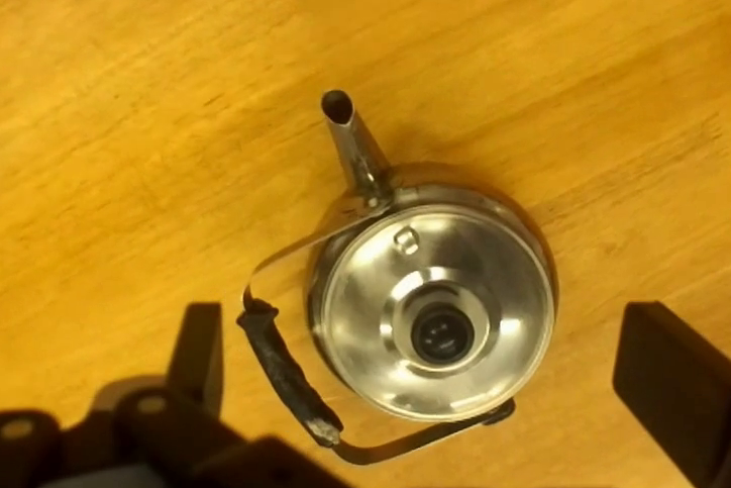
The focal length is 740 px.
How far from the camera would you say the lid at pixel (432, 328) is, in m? 0.288
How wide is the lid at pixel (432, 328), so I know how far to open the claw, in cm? 9.4
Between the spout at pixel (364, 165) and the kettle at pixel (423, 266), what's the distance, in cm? 5.0
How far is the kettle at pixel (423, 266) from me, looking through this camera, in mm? 296
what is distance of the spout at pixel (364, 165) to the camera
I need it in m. 0.310
